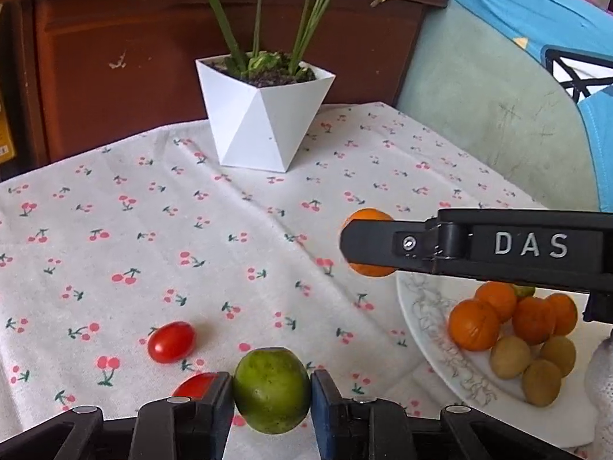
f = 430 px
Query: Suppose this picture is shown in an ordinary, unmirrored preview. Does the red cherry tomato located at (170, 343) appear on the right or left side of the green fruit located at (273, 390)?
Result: left
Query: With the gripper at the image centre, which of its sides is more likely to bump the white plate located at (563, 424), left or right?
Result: right
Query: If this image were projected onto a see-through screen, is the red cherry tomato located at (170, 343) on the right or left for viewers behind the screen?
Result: right
